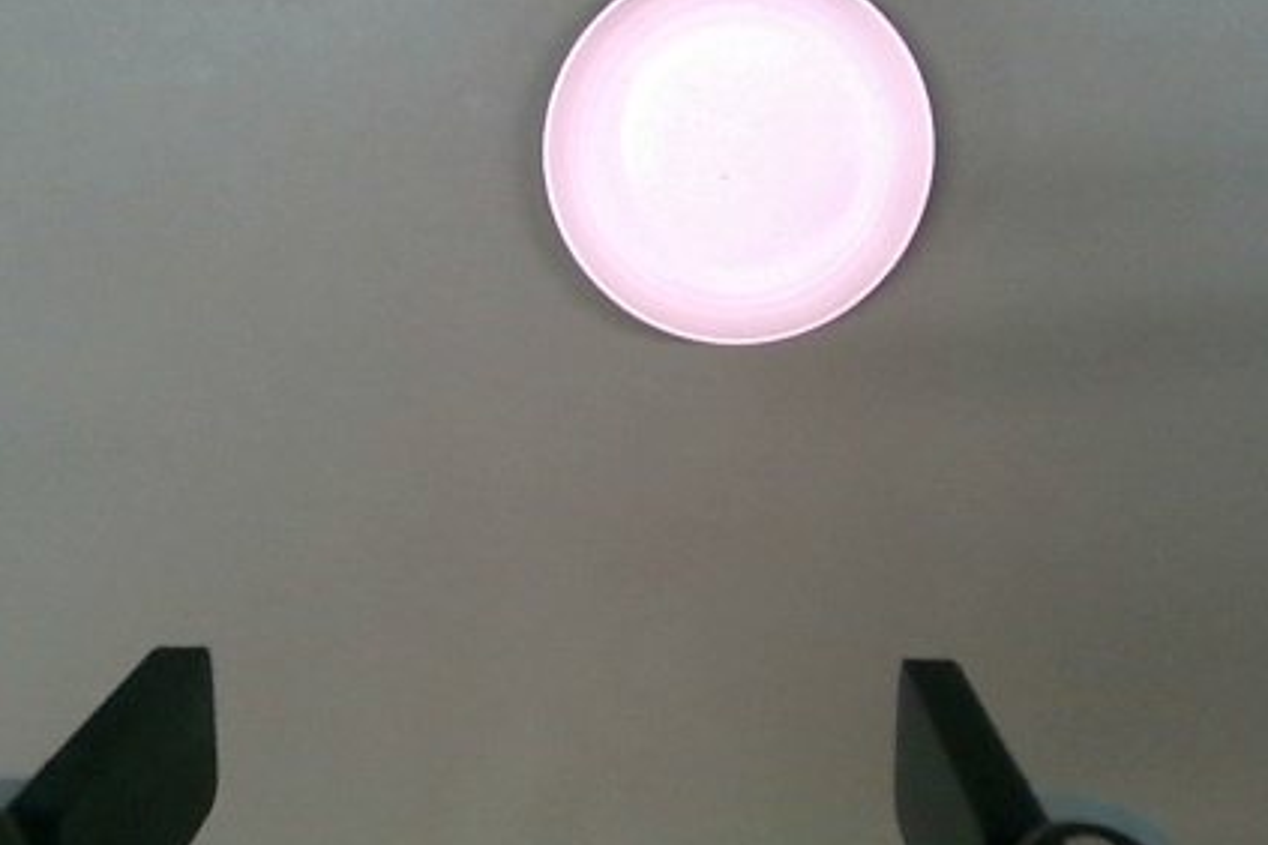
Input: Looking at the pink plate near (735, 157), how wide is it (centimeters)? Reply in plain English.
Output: In reality, the pink plate near (735, 157) is 20 centimeters wide.
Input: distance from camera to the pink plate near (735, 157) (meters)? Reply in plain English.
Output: The pink plate near (735, 157) sits 0.61 meters from the camera.
